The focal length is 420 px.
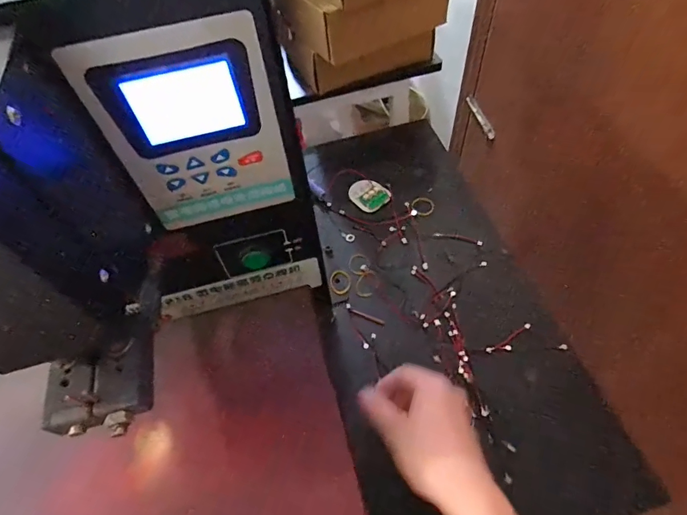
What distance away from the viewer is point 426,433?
0.321 m

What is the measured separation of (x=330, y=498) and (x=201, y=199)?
0.768 feet

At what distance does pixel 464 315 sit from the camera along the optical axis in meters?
0.493

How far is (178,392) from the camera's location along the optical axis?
0.339 meters

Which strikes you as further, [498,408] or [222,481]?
[498,408]

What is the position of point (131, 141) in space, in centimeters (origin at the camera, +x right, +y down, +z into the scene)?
(-13.7, -7.5, 27.3)

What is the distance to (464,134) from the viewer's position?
1.105 meters

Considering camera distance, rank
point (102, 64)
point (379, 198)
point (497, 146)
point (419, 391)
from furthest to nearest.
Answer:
point (497, 146)
point (379, 198)
point (419, 391)
point (102, 64)

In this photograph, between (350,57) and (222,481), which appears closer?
(222,481)

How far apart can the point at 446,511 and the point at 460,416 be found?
0.067 meters

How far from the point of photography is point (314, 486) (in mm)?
290

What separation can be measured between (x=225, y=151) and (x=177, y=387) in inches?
7.57

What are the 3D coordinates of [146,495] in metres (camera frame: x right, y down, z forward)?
(-0.138, 0.167, 0.296)

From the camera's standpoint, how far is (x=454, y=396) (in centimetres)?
34.1

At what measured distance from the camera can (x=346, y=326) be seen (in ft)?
1.633

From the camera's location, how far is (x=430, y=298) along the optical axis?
508mm

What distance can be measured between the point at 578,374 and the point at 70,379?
0.441 metres

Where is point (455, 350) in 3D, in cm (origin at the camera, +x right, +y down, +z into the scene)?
(12.4, 10.3, 46.7)

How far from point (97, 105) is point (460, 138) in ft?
3.338

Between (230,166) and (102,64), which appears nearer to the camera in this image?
(102,64)

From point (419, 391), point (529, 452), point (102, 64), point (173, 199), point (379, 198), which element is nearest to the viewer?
point (102, 64)

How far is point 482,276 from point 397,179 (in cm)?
19.4

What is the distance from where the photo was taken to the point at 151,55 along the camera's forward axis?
0.239 m
